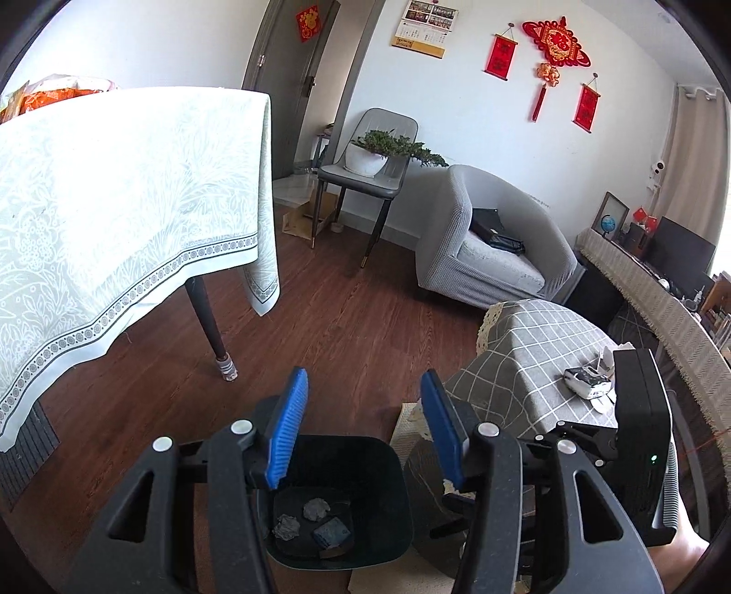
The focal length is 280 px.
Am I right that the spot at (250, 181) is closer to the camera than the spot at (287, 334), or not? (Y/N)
Y
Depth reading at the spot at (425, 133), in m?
1.424 metres
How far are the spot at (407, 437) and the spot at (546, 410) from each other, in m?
0.537 metres
